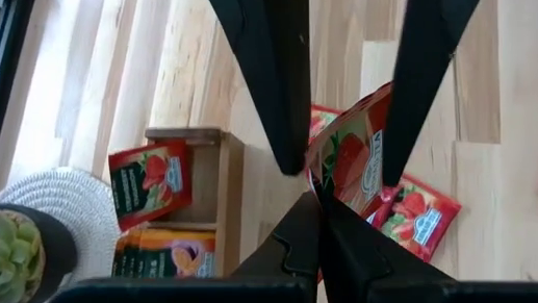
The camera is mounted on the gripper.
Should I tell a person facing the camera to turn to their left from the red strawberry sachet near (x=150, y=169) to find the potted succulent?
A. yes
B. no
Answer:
B
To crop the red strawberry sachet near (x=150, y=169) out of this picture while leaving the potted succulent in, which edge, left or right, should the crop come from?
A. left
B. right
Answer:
B
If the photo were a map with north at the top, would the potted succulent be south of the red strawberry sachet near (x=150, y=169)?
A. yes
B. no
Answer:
A
